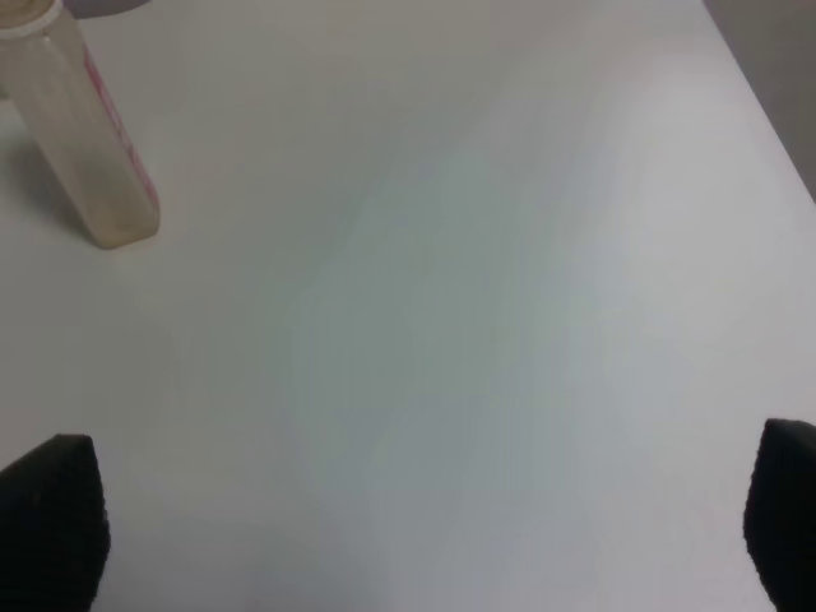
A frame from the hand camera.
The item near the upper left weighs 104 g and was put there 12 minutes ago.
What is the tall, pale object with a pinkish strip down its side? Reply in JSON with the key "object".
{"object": "bottle"}

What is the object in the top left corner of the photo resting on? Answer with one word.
Table

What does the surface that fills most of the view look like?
It is a smooth, plain, whitish surface that is mostly empty.

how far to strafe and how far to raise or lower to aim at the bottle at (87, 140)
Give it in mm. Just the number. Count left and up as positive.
(158, 7)

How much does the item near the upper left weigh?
It weighs 104 g.

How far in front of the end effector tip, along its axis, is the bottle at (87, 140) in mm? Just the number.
281

